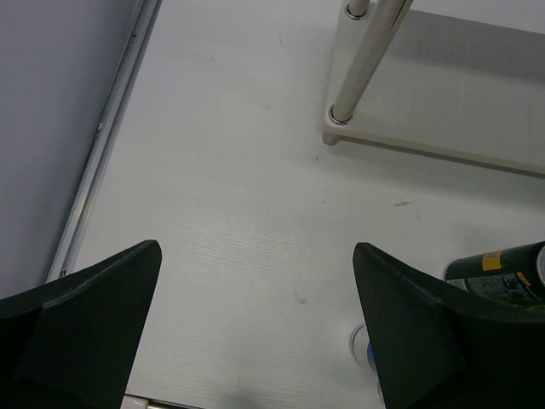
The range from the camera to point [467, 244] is 0.43 m.
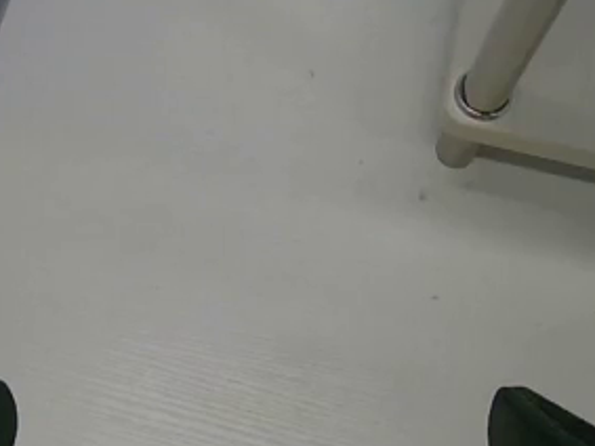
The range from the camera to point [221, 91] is 0.51 m.
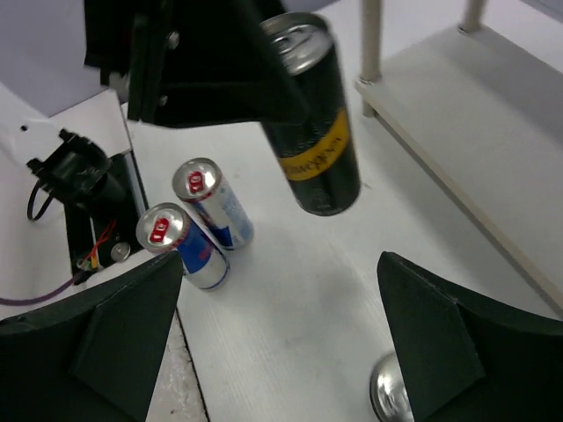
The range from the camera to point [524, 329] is 0.07 m.
